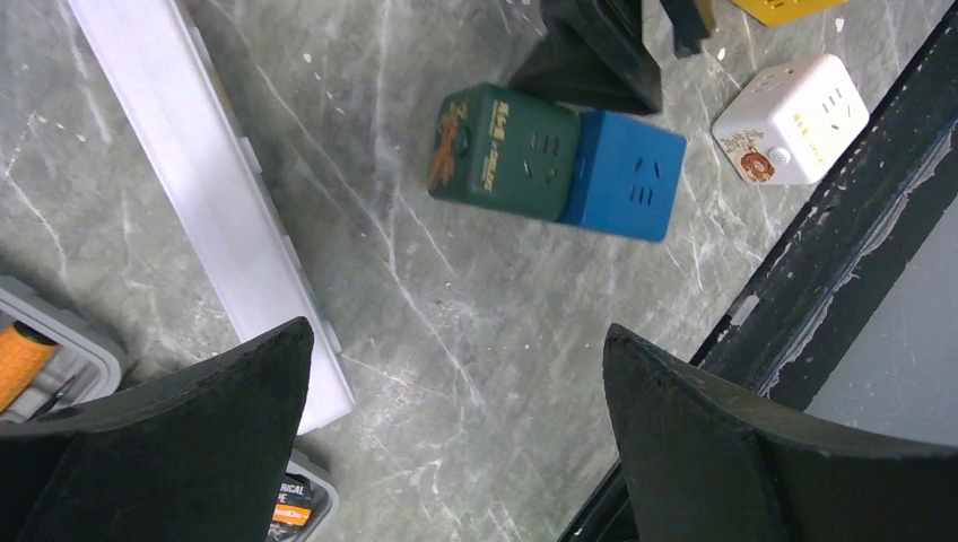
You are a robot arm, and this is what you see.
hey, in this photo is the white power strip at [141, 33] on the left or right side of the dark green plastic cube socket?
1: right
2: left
2
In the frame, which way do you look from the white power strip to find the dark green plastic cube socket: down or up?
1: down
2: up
1
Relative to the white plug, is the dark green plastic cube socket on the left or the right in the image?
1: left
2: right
1
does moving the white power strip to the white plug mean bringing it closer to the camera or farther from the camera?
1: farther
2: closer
1
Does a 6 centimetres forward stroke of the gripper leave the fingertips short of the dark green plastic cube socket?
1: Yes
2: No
1
